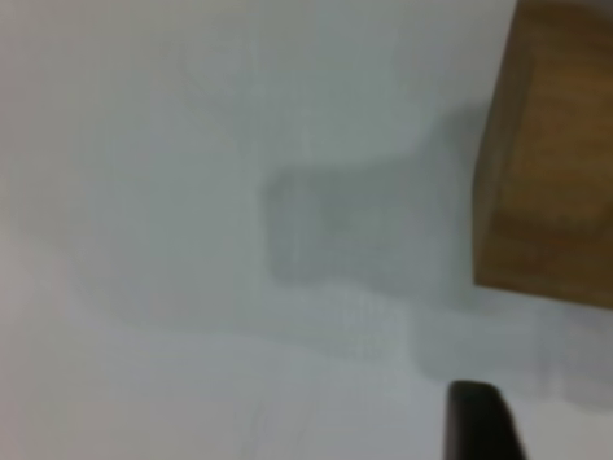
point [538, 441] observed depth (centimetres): 16
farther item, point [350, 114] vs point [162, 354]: point [162, 354]
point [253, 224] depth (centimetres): 14
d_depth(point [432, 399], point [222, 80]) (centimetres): 3
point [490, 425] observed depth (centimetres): 11
